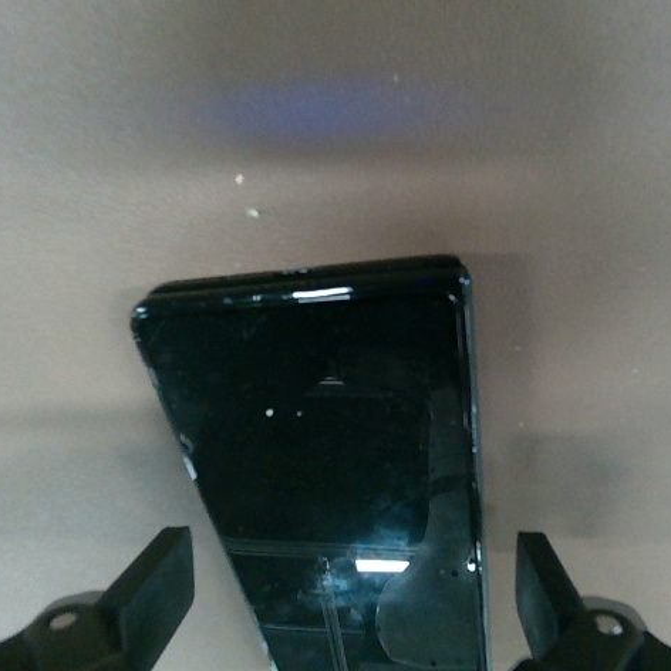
Question: vertical offset of the phone near (314, 387) from the tool axis in the tool frame, in cm? A rough figure will do. Spell it out.
Answer: five centimetres up

